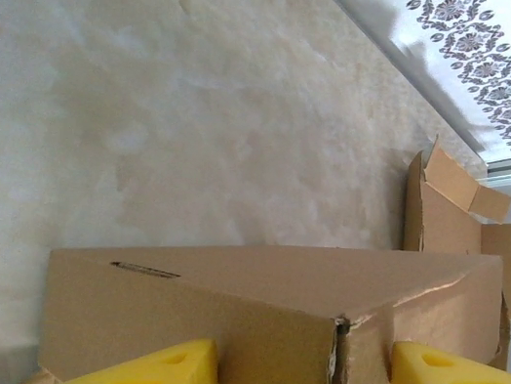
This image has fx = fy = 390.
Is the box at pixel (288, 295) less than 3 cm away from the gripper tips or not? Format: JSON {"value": true}
